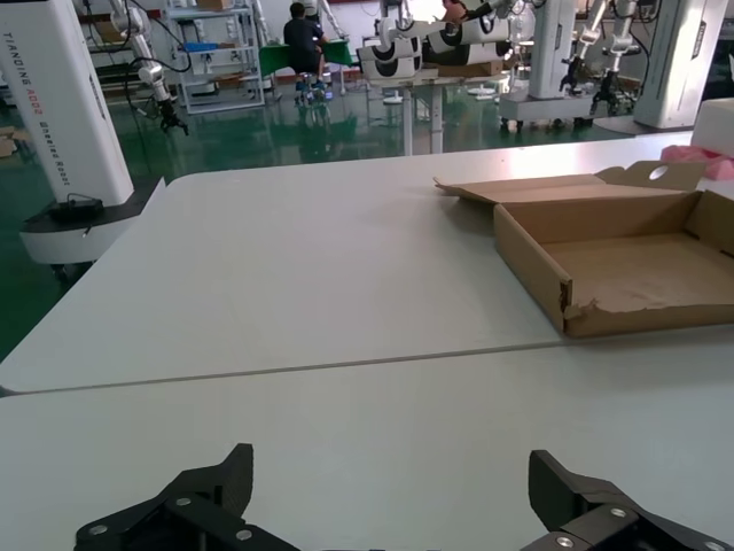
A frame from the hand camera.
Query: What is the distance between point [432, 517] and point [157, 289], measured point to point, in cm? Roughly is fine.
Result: 39 centimeters
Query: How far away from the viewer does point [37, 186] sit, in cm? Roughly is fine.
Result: 348 centimeters
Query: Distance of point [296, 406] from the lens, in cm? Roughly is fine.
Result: 34 centimeters
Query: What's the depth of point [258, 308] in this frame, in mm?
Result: 459 millimeters
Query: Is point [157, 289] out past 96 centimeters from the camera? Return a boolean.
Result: False
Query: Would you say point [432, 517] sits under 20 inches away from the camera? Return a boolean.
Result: True
